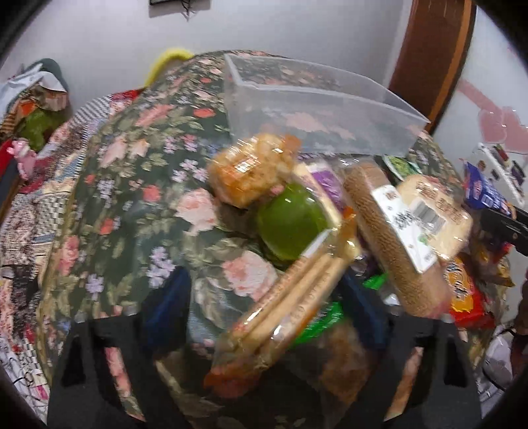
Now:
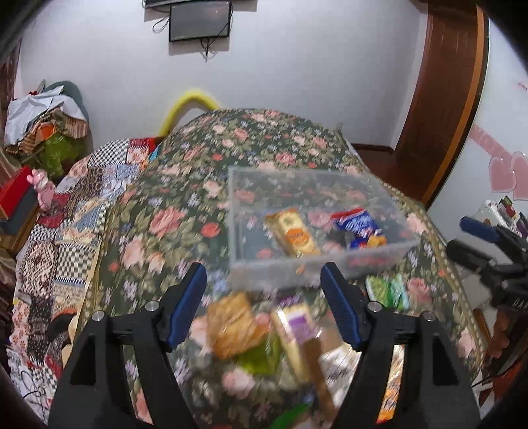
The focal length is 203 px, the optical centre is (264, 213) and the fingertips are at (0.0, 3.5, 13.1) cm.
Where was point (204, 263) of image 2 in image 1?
[198, 138]
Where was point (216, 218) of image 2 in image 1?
[211, 106]
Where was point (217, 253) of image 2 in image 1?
[214, 128]
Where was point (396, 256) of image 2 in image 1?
[405, 135]
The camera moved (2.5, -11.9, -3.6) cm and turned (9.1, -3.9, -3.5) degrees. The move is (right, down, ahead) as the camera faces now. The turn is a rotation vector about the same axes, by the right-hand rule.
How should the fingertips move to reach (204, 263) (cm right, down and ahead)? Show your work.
Same point in image 1: (198, 138)
Lens distortion: too large to triangulate
Depth ≈ 25.4 cm
Right of the camera ≈ -7.9 cm
Down from the camera ≈ 6.6 cm
From the fingertips = (right, down, depth) − fingertips = (-7.9, 6.6, 25.4) − (0.0, 3.5, 13.1) = (-7.9, 3.1, 12.3) cm
Between the fingers? no
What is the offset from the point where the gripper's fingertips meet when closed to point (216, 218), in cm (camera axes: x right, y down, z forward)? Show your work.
Same point in image 1: (211, 106)
Lens distortion: too large to triangulate
Depth ≈ 31.0 cm
Right of the camera = (x − centre x) × depth ÷ focal length = (216 − 264) × 31.0 ÷ 203 = -7.3 cm
Down from the camera = (y − centre y) × depth ÷ focal length = (218 − 213) × 31.0 ÷ 203 = 0.8 cm
From the fingertips = (right, down, depth) − fingertips = (-7.3, 0.8, 31.0) − (0.0, 3.5, 13.1) = (-7.3, -2.7, 17.9) cm
Between the fingers? no
